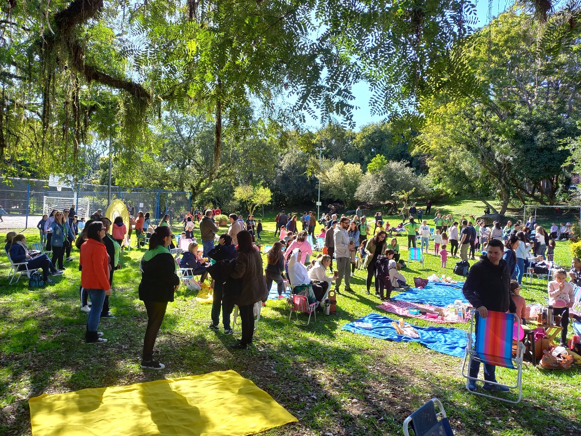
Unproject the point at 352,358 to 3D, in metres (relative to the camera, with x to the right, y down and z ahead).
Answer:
(0.89, 2.02, 5.82)

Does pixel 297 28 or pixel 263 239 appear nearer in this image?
pixel 297 28

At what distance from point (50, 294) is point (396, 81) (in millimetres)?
7824

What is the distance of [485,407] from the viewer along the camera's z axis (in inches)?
177

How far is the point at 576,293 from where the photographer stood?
26.0ft

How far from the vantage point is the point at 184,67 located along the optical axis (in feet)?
20.5

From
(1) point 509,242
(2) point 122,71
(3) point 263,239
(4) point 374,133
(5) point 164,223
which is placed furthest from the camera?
(4) point 374,133

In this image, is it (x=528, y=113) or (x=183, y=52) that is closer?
(x=183, y=52)

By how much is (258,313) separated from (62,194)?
20.3 meters

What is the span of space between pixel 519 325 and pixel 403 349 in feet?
7.44

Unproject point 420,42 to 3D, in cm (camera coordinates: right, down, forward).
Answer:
(138, -187, 432)

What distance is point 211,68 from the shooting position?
5039 millimetres

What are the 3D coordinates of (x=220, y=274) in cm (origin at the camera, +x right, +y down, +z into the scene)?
(-103, 82, 597)

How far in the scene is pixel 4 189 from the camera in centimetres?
1972

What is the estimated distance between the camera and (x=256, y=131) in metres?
6.21

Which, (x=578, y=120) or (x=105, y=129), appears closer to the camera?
(x=105, y=129)

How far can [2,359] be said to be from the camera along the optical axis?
5027 millimetres

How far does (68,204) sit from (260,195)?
17863mm

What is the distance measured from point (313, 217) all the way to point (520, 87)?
67.9 ft

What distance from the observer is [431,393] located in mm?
4742

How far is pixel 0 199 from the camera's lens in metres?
19.6

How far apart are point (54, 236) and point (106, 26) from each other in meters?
5.08

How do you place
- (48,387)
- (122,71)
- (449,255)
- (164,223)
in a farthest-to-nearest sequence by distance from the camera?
(449,255)
(164,223)
(122,71)
(48,387)
